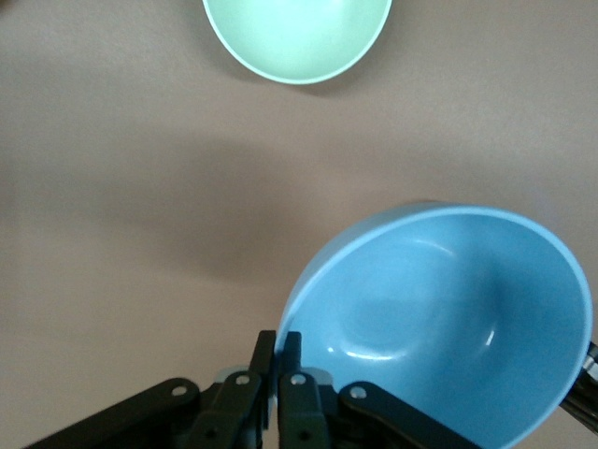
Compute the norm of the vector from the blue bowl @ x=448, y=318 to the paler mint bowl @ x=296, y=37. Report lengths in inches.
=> 9.7 inches or so.
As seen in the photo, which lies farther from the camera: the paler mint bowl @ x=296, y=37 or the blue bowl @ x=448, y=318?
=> The paler mint bowl lies farther out.
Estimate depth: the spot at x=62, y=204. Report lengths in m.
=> It's 0.347 metres away.
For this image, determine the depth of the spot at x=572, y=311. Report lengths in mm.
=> 149 millimetres or so.
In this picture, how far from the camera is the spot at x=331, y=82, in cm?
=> Its depth is about 32.1 centimetres.
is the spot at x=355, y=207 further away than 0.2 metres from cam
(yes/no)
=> yes
